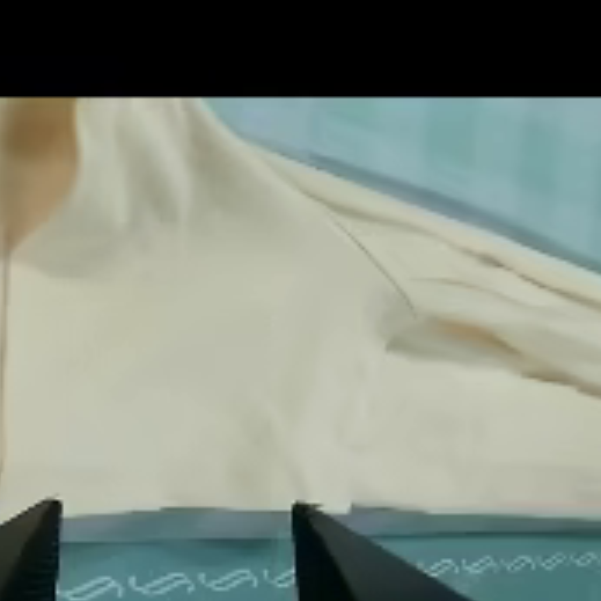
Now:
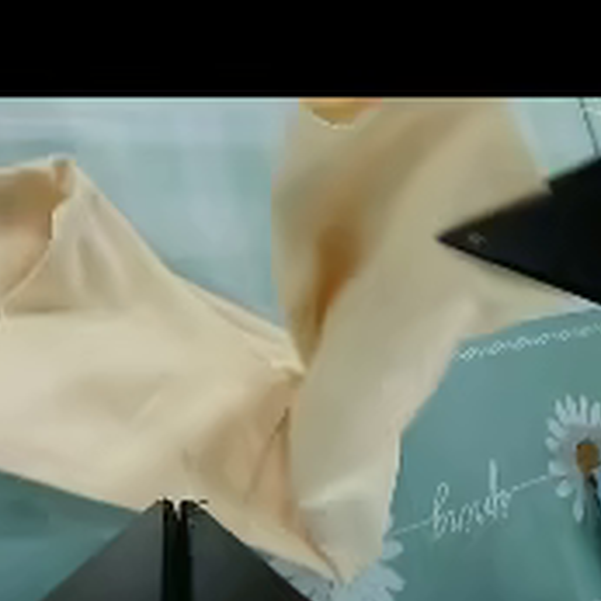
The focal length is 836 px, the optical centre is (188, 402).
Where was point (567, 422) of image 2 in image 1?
out of view
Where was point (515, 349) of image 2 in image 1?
out of view
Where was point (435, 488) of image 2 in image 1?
out of view
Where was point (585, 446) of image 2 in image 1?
out of view
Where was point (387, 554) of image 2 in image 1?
out of view
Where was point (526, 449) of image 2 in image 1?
out of view
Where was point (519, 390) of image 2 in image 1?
out of view
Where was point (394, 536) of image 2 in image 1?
out of view
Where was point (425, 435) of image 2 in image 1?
out of view
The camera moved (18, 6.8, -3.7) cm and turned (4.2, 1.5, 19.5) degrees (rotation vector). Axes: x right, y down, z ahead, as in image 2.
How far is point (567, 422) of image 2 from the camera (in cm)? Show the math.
Same point in image 1: out of view, so can't triangulate
Estimated depth ≈ 70.9 cm
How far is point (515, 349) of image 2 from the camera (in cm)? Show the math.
Same point in image 1: out of view, so can't triangulate
Estimated depth ≈ 69.0 cm
